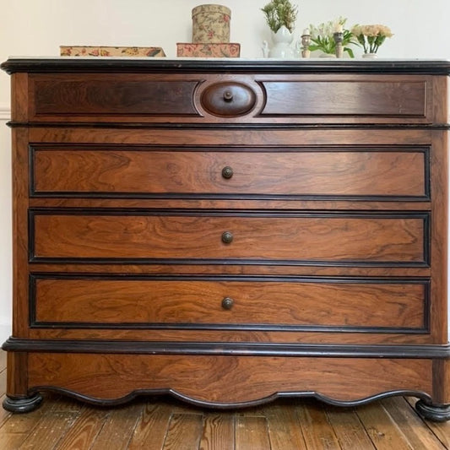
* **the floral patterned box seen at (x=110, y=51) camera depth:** 1.88 metres.
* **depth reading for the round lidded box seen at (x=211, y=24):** 2.05 metres.
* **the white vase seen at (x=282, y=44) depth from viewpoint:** 2.04 metres.
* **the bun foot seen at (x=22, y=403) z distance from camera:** 1.79 metres.
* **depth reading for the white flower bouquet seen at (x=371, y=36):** 2.00 metres.
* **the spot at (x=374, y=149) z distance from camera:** 1.75 metres.
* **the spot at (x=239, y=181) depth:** 1.76 metres.
